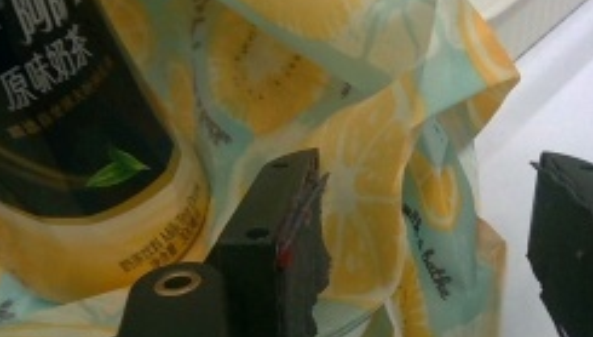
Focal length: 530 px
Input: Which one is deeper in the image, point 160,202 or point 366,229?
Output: Point 160,202.
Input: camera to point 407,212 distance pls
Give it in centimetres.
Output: 9.9cm.
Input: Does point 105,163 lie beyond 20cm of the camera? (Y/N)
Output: N.
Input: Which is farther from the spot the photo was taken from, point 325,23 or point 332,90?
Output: Point 332,90.
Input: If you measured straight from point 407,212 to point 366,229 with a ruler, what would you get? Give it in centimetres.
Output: 1.0cm.
